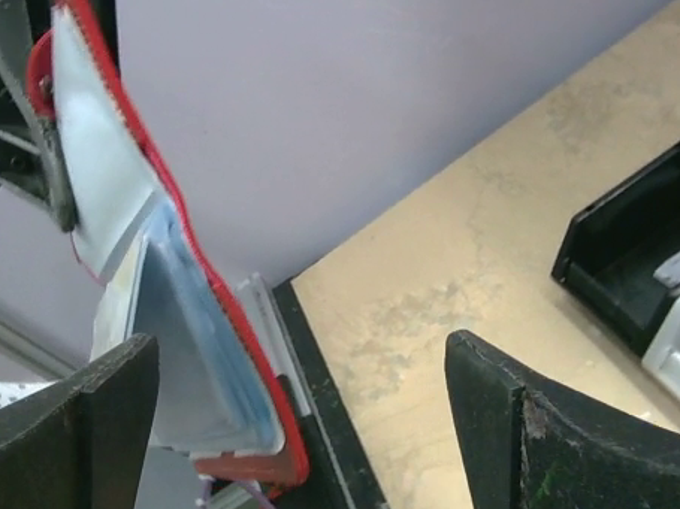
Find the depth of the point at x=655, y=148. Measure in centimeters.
Its depth is about 63.2 centimeters.
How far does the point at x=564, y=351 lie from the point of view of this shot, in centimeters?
Looks like 54.2 centimeters.
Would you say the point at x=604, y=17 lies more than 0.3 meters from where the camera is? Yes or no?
yes
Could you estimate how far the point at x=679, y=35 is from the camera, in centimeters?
About 71.6 centimeters.
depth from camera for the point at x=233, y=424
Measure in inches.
6.6 inches from the camera.
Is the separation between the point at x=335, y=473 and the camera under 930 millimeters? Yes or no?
yes
